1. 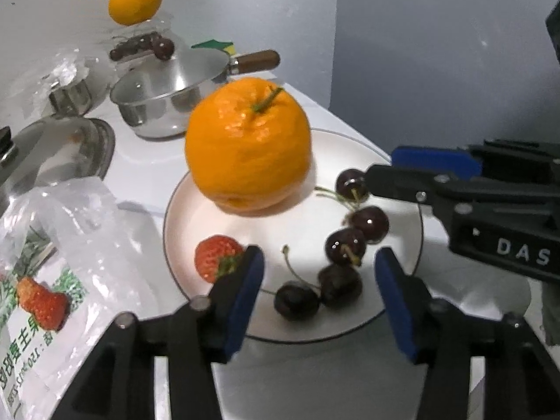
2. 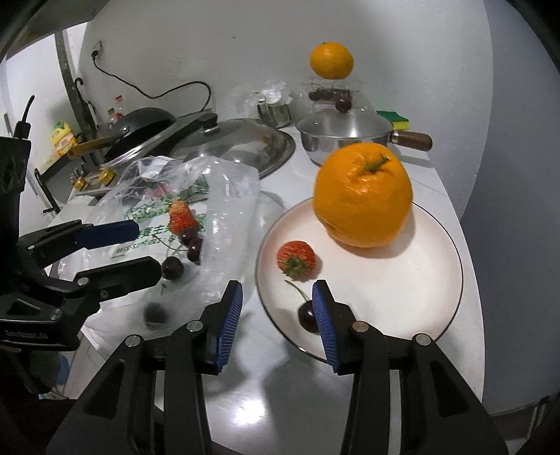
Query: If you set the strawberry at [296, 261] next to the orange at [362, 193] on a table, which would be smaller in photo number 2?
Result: the strawberry
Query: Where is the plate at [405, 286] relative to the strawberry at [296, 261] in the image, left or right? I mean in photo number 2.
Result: right
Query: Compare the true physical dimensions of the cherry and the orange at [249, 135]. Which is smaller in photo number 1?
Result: the cherry
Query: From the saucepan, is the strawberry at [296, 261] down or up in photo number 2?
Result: down
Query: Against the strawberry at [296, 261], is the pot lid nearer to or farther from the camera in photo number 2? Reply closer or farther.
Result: farther
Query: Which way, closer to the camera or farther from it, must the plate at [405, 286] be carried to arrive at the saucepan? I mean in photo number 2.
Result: farther
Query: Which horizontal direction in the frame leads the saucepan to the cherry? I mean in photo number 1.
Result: right
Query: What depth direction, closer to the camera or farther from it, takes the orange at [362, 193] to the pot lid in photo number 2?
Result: farther
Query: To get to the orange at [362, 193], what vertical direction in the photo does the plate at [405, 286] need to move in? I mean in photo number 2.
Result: up
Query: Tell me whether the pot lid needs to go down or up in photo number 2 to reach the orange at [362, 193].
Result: down
